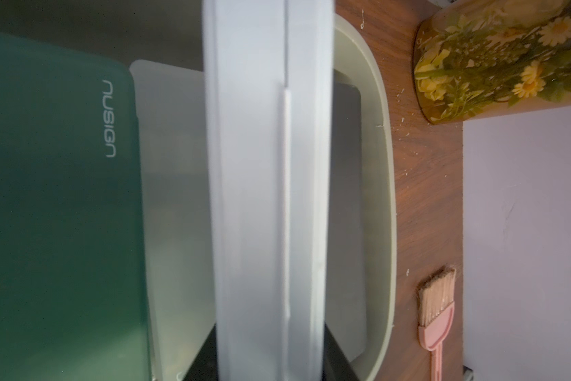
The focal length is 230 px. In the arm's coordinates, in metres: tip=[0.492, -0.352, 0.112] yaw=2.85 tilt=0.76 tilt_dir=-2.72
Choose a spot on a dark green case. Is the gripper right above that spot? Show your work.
Dark green case: at (42, 202)
Going straight down, the gripper lands at: (224, 282)
Gap right in the picture ≈ -0.075 m
Gap up in the picture ≈ 0.047 m
Picture right, in the arm's axes = (cos(yaw), sin(yaw)) = (cos(2.85), sin(2.85)) = (-0.958, 0.287)
Picture up, in the arm's axes = (-sin(yaw), cos(yaw)) = (-0.287, -0.958)
Move = gap right × picture right + gap up × picture up = -0.075 × (-0.958, 0.287) + 0.047 × (-0.287, -0.958) = (0.058, -0.067) m
Goal = tip + move = (0.492, -0.352) + (0.058, -0.067) = (0.550, -0.419) m
Length of the move = √(0.058² + (-0.067)²) = 0.089 m
Lined up (within 0.02 m)? 0.089 ≥ 0.02, so no
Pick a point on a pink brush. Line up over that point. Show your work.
Pink brush: at (436, 308)
Going straight down, the gripper lands at: (224, 282)
Gap right in the picture ≈ 0.402 m
Gap up in the picture ≈ -0.144 m
Picture right, in the arm's axes = (cos(yaw), sin(yaw)) = (cos(2.85), sin(2.85)) = (-0.958, 0.287)
Picture up, in the arm's axes = (-sin(yaw), cos(yaw)) = (-0.287, -0.958)
Move = gap right × picture right + gap up × picture up = 0.402 × (-0.958, 0.287) + (-0.144) × (-0.287, -0.958) = (-0.344, 0.253) m
Goal = tip + move = (0.492, -0.352) + (-0.344, 0.253) = (0.148, -0.099) m
Length of the move = √((-0.344)² + 0.253²) = 0.427 m
Lined up already (within 0.02 m)? 0.427 ≥ 0.02, so no
